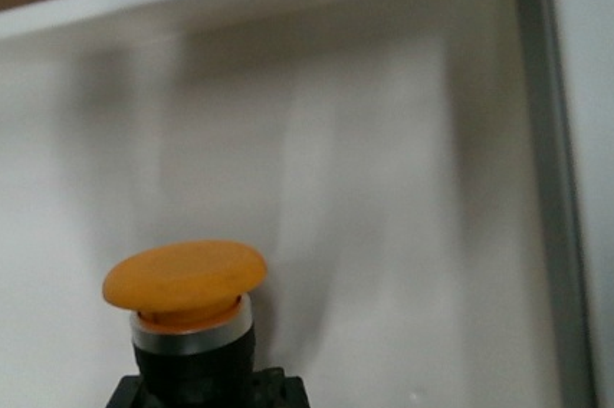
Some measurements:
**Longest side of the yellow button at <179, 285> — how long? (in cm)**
3.6 centimeters.

